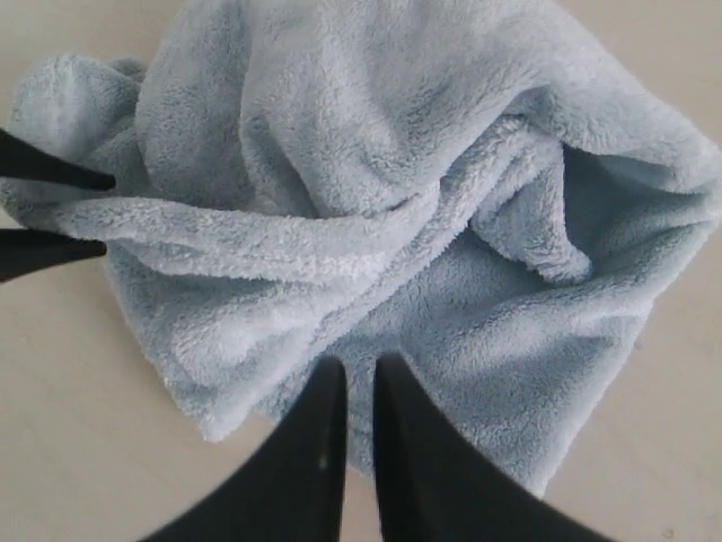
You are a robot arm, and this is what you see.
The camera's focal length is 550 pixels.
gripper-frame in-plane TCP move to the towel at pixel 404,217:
right 0.017 m; up 0.016 m
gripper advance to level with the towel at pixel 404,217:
0.077 m
